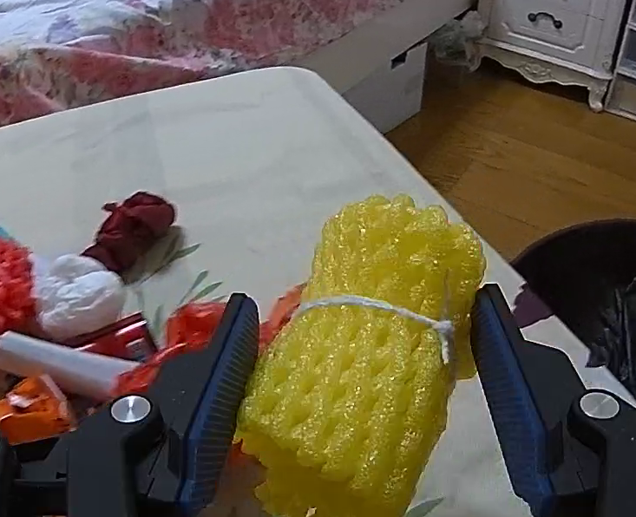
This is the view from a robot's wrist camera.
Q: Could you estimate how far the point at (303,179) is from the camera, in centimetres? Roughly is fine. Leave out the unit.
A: 33
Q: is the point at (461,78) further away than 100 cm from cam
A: yes
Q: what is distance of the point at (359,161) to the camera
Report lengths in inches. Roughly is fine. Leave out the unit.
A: 13
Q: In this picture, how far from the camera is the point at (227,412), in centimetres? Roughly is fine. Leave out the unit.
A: 10
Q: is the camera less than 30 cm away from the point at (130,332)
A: yes
